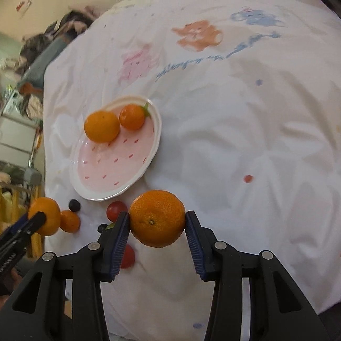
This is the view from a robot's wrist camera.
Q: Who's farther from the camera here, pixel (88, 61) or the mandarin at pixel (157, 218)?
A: Pixel (88, 61)
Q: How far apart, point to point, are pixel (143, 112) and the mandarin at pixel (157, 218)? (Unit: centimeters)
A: 19.5cm
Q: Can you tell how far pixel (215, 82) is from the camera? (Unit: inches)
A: 8.4in
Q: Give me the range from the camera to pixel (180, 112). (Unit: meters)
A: 0.228m
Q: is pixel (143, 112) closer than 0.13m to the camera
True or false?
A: False
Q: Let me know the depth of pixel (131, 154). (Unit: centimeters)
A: 25.8cm
